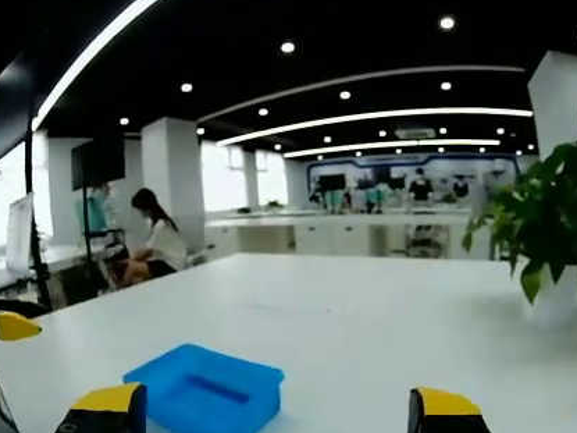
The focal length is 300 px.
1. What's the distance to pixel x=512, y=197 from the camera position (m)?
0.44 metres
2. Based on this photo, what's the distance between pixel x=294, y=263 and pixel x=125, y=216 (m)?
4.15 metres
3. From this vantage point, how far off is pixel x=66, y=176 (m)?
3.50 metres
